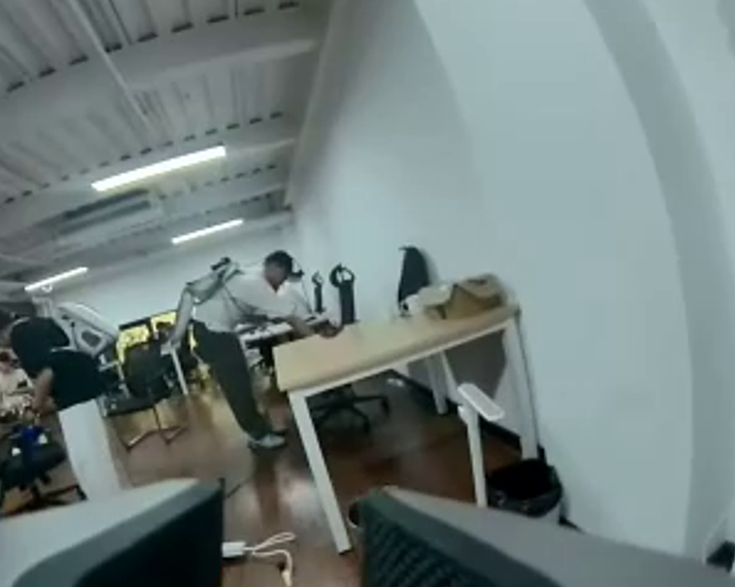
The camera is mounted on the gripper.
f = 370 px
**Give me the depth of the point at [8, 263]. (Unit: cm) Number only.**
366

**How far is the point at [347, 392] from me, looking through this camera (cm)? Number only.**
285

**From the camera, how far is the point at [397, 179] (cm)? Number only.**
223

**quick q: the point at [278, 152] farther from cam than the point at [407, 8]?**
Yep

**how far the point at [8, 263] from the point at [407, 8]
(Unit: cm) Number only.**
558

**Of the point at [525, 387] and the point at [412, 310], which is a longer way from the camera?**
point at [412, 310]

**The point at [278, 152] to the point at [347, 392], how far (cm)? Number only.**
329

